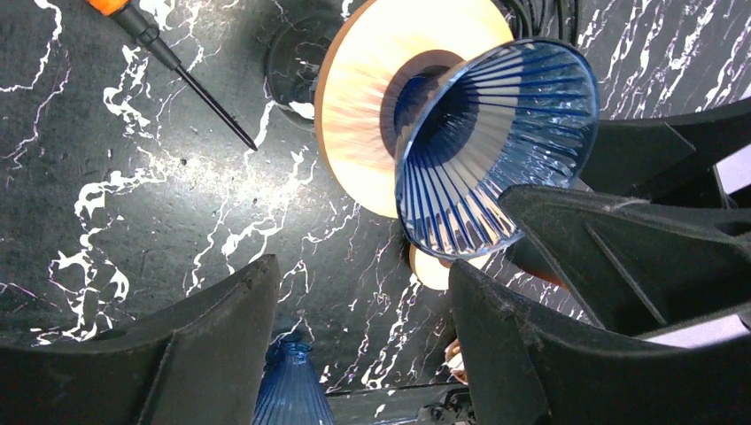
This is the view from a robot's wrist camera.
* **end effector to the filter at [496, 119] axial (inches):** 3.0
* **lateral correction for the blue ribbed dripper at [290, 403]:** left
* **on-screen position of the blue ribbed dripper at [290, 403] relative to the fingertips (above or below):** below
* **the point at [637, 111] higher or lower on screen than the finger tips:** higher
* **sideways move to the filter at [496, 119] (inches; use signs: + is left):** -2.6
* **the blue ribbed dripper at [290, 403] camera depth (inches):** 14.7
